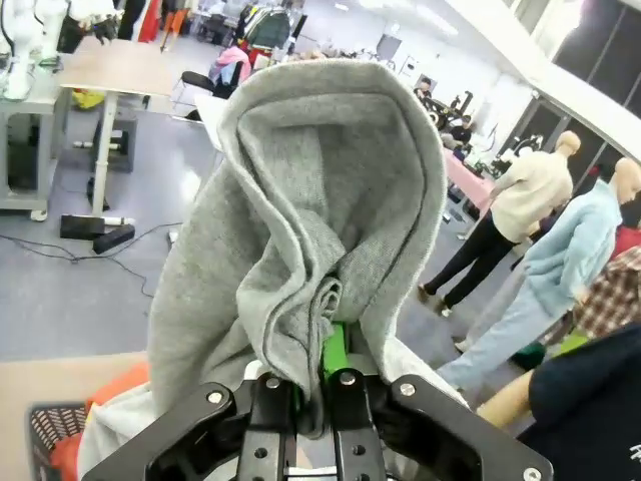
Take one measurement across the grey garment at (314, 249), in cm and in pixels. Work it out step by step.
Real span ≈ 8.4 cm
Edge pixels: (190, 218), (417, 275)
Apparent span = sqrt((417 - 190)^2 + (275 - 218)^2) = 234 px
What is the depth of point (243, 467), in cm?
7.6
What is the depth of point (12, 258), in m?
1.411
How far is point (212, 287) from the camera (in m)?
0.138
